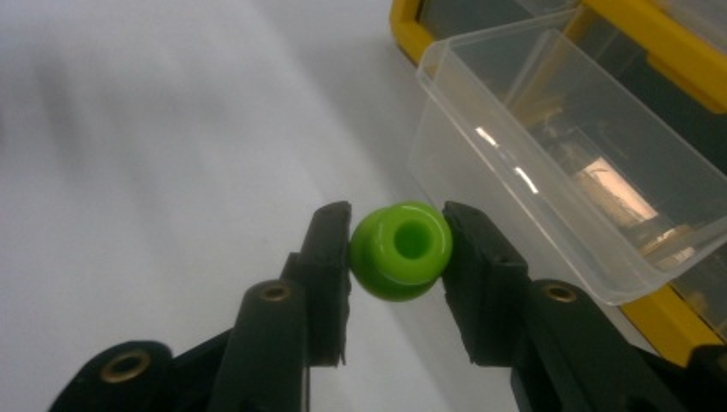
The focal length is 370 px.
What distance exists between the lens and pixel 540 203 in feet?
0.411

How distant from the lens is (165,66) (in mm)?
265

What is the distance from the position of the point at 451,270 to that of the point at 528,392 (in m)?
0.030

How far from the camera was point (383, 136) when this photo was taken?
0.262m

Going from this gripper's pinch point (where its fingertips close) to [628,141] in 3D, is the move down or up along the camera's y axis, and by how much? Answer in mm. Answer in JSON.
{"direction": "up", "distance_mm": 36}

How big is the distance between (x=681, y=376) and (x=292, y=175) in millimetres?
202

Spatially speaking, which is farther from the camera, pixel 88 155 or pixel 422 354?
pixel 88 155

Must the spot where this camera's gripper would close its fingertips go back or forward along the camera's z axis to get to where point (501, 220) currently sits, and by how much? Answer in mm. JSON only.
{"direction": "forward", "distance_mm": 50}

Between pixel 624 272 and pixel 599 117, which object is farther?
pixel 599 117

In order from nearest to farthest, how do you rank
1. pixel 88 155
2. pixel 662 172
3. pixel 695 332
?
pixel 662 172
pixel 695 332
pixel 88 155

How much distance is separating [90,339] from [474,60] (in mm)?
216

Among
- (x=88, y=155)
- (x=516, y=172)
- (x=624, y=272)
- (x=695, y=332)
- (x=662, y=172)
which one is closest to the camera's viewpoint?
(x=624, y=272)

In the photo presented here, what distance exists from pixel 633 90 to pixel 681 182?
0.055 m

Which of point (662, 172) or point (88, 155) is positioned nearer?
point (662, 172)

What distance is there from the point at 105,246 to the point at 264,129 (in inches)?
4.49

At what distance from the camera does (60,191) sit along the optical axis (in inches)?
7.92

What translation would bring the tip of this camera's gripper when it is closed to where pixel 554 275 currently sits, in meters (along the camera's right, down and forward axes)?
(0.066, 0.021, 0.033)

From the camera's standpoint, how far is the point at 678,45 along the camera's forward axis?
6.22 inches

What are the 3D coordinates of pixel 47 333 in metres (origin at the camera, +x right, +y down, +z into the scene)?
(-0.141, 0.057, 0.165)

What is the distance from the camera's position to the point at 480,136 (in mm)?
140

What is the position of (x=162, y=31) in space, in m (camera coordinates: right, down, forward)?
(-0.154, -0.133, 0.284)

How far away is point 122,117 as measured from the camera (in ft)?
0.769

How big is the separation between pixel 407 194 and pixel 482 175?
7.9 cm

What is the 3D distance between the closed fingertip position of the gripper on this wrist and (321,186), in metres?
0.125

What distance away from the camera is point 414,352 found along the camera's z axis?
0.616 ft

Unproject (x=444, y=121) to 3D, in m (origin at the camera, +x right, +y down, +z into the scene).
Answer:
(0.038, -0.039, 0.172)

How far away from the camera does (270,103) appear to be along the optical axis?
26.2cm
